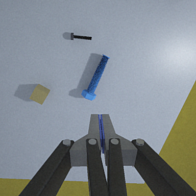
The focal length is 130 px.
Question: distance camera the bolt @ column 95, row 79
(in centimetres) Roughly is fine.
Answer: Close to 24 centimetres.

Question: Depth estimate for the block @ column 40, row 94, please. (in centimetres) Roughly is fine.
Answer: That's 23 centimetres.

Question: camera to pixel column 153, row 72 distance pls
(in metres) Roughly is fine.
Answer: I'd say 0.28 metres.

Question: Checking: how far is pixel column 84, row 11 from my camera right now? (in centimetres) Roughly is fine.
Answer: Depth: 22 centimetres.

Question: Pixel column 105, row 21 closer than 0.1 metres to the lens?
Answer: nope

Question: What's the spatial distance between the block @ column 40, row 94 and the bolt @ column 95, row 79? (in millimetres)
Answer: Roughly 101 millimetres in a straight line.

